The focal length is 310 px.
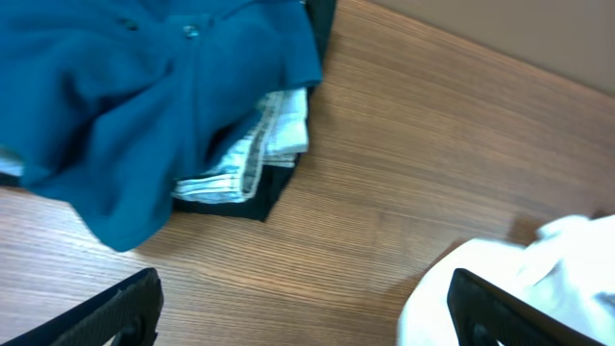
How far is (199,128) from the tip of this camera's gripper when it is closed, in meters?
0.13

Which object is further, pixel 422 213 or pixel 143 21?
pixel 422 213

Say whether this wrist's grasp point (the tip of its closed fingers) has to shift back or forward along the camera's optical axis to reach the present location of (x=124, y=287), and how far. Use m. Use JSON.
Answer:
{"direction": "back", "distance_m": 0.017}

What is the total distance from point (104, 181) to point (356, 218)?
219 mm

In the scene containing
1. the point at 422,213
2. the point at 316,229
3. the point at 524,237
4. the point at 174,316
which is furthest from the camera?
the point at 524,237

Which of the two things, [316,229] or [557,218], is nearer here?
[316,229]

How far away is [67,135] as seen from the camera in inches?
6.88

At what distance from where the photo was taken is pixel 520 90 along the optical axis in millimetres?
437

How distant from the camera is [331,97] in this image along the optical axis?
0.35m

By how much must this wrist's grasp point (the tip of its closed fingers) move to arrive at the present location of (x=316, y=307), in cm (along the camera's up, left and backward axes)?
(-8.7, -0.9, -18.7)

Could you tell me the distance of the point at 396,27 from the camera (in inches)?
16.20

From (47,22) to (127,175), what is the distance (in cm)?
10.3

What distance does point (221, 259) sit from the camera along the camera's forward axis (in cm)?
27.4

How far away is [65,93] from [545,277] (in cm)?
43.4

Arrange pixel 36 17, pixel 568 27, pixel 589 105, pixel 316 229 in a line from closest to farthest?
1. pixel 36 17
2. pixel 316 229
3. pixel 568 27
4. pixel 589 105

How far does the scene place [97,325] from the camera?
67mm

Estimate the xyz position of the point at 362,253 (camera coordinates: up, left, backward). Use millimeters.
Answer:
(-78, -54, -309)

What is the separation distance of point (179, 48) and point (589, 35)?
19.69 inches

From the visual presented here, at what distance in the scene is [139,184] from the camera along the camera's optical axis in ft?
0.62

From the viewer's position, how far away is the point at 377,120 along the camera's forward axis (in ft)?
1.18

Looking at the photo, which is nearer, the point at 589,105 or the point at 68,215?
the point at 68,215

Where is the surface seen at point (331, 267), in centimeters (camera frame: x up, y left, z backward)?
(-8.9, -2.2, -29.6)

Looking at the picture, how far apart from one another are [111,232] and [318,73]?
0.20 m

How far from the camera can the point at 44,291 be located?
0.23 metres

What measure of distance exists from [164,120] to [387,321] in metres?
0.26

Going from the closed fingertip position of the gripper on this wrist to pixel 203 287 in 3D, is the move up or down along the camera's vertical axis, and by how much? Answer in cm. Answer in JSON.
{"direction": "down", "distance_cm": 6.3}

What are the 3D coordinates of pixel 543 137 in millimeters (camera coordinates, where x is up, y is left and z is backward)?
(50, -322, -422)
